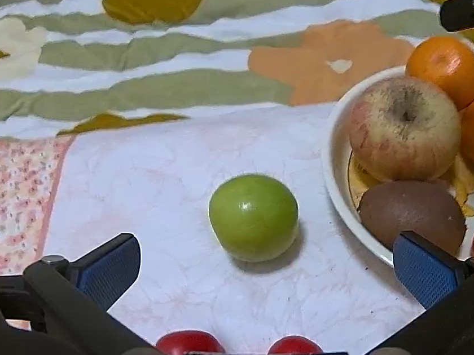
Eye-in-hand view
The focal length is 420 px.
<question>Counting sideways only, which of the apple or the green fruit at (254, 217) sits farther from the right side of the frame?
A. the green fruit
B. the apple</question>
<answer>A</answer>
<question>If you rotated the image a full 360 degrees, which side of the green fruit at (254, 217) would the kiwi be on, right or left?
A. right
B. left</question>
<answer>A</answer>
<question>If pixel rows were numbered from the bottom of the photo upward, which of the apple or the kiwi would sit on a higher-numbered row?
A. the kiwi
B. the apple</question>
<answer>B</answer>
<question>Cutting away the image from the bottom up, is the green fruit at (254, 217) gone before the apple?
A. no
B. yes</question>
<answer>B</answer>
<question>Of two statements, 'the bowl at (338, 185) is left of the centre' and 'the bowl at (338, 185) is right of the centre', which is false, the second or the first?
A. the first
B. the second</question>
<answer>A</answer>
